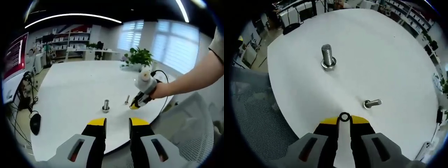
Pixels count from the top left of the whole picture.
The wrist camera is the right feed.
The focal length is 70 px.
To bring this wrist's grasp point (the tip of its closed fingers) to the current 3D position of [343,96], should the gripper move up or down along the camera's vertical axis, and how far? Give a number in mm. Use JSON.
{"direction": "up", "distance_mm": 28}

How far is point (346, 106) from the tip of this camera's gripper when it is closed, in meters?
0.031

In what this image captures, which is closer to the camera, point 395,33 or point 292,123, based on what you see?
point 292,123

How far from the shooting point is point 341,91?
16.9 cm

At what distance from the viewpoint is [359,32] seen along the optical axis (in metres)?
0.255

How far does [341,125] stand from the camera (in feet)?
0.470

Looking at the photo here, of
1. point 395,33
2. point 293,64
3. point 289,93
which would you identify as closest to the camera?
point 289,93

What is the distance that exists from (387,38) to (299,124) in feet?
1.569

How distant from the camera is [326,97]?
16.3cm

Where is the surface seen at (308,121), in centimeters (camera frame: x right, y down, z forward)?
(-7.6, 8.6, 14.1)

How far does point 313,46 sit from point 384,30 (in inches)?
15.94

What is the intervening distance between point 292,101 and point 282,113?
51 millimetres

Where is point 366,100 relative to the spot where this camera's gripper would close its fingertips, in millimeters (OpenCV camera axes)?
(44, -19, 28)

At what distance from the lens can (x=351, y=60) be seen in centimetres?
19.9

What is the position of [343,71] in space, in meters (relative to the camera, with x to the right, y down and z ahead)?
(0.006, -0.031, 0.186)

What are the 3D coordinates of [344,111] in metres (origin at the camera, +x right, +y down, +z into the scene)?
(0.007, 0.059, 0.155)

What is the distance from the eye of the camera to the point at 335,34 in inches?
9.49

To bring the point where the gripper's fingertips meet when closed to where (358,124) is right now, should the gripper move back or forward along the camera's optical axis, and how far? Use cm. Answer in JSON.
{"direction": "back", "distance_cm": 4.9}

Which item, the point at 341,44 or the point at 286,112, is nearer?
the point at 286,112

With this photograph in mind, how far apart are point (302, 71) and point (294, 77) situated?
2.9cm

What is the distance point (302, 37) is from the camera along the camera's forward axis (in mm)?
235

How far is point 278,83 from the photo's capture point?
16.6 cm

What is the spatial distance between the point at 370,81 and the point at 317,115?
0.153 meters

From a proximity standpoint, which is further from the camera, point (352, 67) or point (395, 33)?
point (395, 33)

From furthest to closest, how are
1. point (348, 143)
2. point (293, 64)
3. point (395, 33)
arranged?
1. point (395, 33)
2. point (293, 64)
3. point (348, 143)

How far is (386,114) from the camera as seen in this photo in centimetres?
15.3

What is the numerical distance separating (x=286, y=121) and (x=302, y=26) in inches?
17.99
